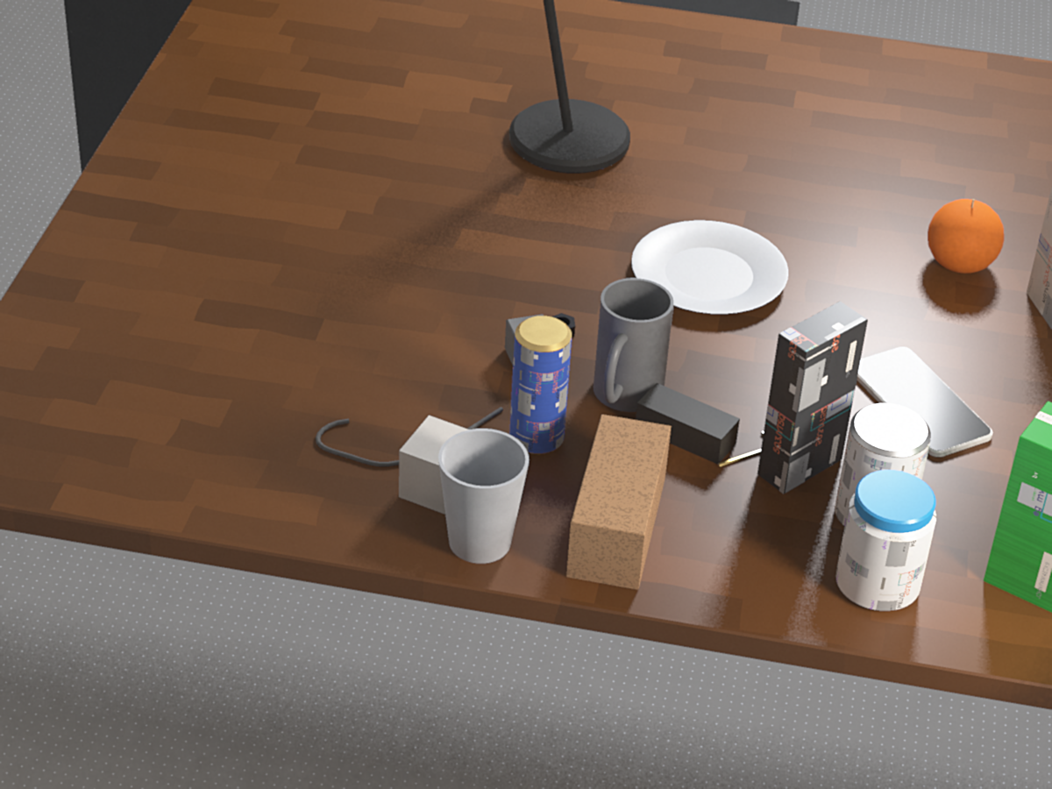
How far back from the lens is the mug @ (631, 341) (feet)? Digits only.
6.9
Given the spot at pixel (101, 11) and the jar @ (886, 540), return the one closer to the camera.
jar @ (886, 540)
What's the distance to the box @ (811, 396) from the camera position (feet)? Digits only.
6.6
Depth reading at the spot at pixel (654, 650) (feet)? Digits only.
10.3
How far back from the lens is the spot at pixel (579, 783) (feet)? Digits only.
9.7
What's the depth of the spot at pixel (982, 209) in this frame (feet)? Digits only.
7.6
camera to the spot at pixel (477, 299) distance pls
(in feet) Digits only.
7.5
